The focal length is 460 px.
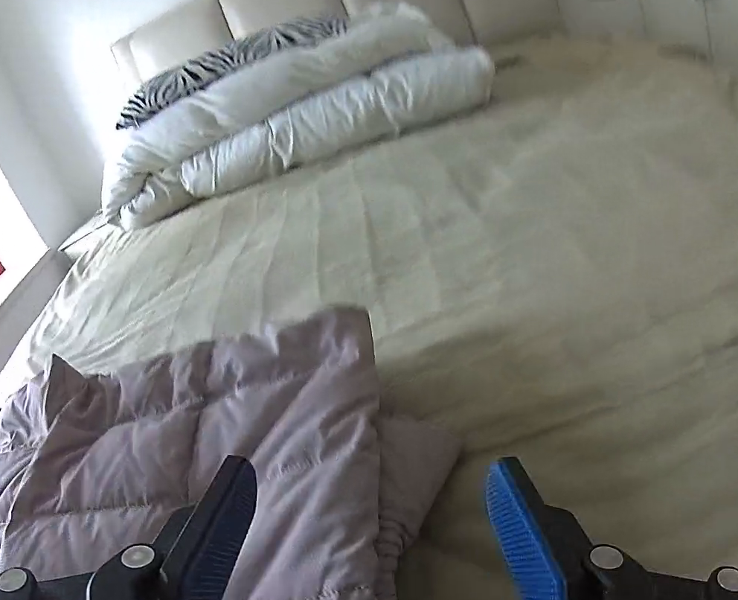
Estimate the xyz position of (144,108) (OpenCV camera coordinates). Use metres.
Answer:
(-0.506, -0.448, 0.894)

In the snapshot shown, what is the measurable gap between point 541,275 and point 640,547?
0.833 feet

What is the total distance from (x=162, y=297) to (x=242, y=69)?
21.46 inches

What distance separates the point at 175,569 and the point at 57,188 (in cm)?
240.4

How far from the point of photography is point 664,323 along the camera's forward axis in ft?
0.939

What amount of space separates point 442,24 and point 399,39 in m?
0.900

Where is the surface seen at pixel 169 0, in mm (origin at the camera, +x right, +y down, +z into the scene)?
(-820, -1269, 1481)

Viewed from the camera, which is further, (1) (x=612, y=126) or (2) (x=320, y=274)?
(1) (x=612, y=126)

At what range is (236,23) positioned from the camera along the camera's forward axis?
1.478m

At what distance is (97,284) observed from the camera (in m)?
0.785

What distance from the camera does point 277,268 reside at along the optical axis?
57.3 centimetres

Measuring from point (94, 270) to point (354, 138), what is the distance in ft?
2.018

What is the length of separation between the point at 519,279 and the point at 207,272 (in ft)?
1.459

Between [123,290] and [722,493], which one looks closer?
[722,493]

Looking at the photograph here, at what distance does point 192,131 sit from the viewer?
898mm

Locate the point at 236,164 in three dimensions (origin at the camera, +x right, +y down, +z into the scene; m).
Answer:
(-0.279, -0.293, 0.922)

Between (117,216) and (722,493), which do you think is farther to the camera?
(117,216)

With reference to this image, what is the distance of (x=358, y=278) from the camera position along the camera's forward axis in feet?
1.585

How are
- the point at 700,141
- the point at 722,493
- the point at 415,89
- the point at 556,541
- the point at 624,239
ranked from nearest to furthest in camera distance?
the point at 556,541, the point at 722,493, the point at 624,239, the point at 700,141, the point at 415,89

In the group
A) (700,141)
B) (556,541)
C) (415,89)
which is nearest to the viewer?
(556,541)

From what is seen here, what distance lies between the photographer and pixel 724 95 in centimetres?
65.3

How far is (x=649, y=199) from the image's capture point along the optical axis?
434 millimetres

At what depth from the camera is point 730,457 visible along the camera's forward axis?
188 millimetres
